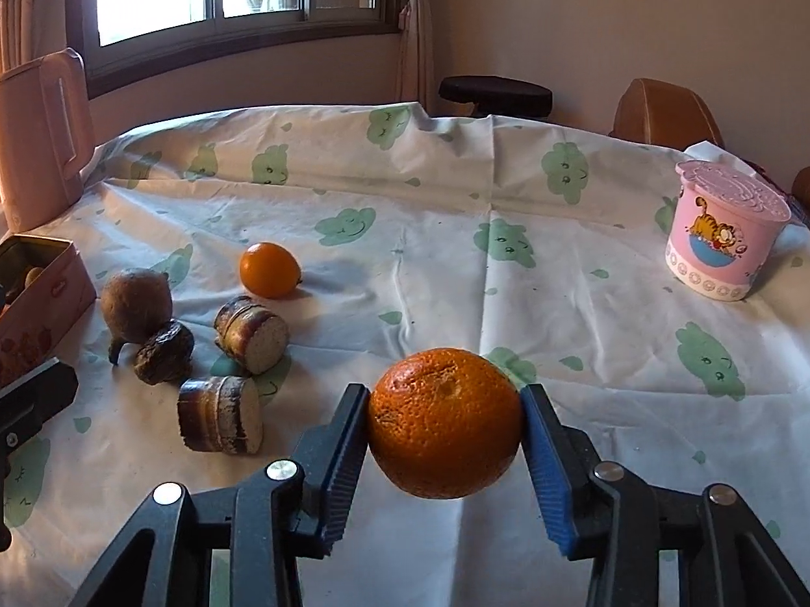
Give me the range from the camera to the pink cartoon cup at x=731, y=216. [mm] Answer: Roughly 220 mm
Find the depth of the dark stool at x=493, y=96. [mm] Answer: Roughly 1782 mm
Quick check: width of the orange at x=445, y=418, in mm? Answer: Roughly 41 mm
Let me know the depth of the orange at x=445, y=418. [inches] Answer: Roughly 3.8 in
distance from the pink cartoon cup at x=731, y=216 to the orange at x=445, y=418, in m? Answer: Roughly 0.248 m
